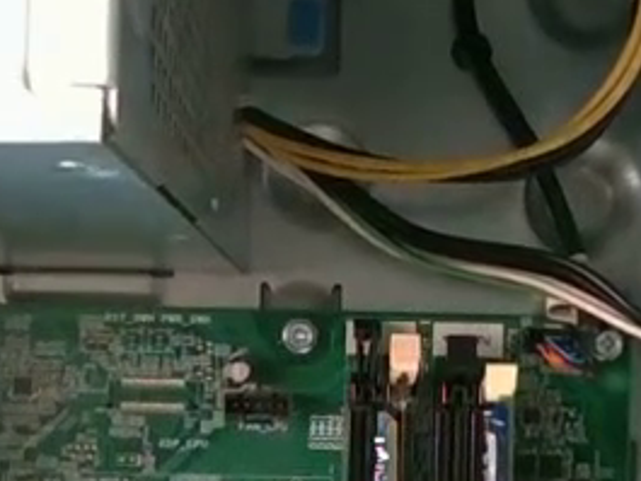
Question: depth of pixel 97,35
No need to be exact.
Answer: 9 cm from the camera.

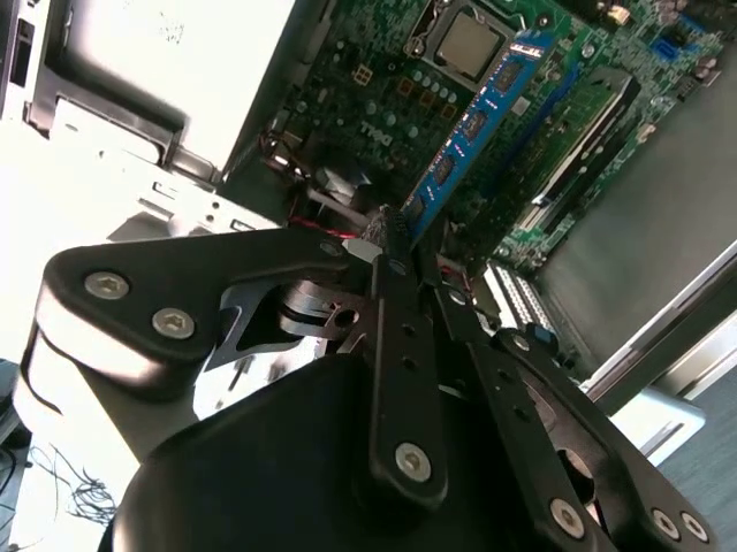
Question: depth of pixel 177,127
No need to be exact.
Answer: 20 cm from the camera.

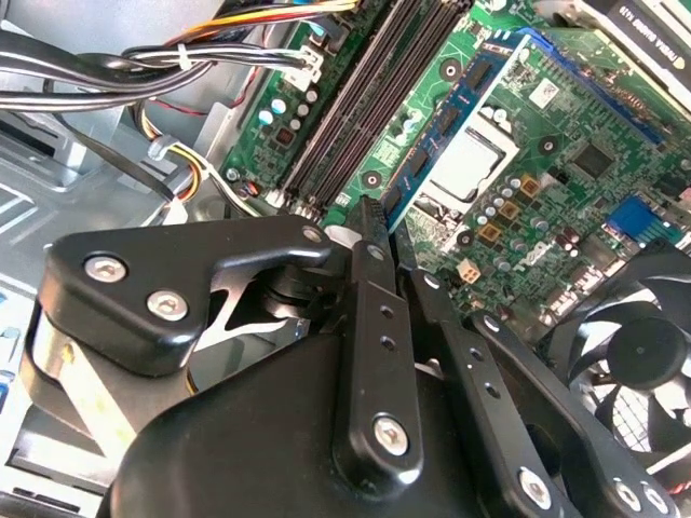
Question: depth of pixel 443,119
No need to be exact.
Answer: 16 cm from the camera.

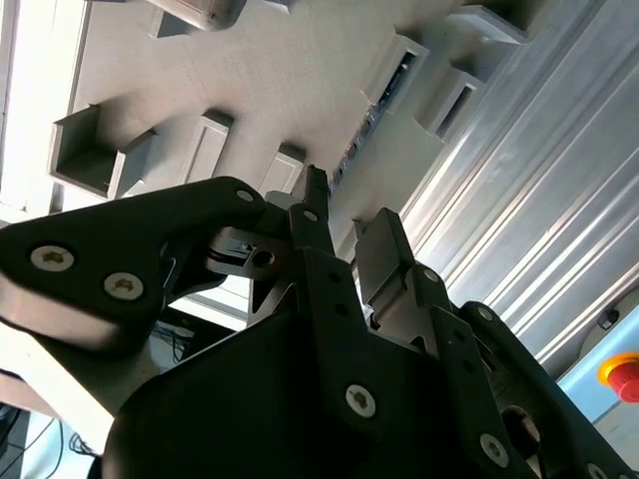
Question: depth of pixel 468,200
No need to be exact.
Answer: 26 cm from the camera.

